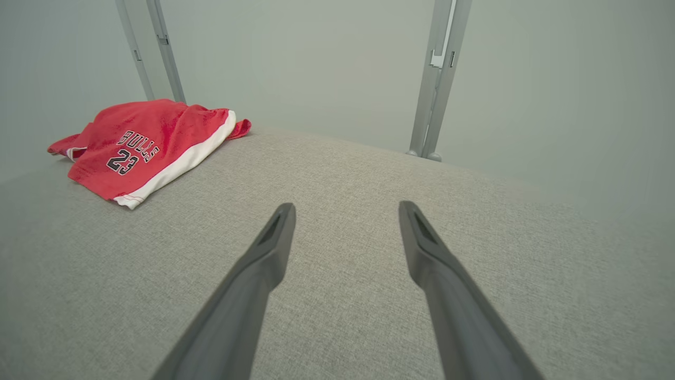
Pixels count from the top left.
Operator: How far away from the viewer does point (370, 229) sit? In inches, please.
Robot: 10.5 in.
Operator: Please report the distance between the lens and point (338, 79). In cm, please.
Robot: 75.5 cm.
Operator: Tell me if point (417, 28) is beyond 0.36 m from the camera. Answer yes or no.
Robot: Yes.
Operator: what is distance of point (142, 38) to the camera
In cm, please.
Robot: 91.2 cm.
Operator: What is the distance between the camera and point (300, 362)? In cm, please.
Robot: 17.1 cm.
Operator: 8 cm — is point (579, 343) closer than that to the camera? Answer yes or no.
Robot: No.
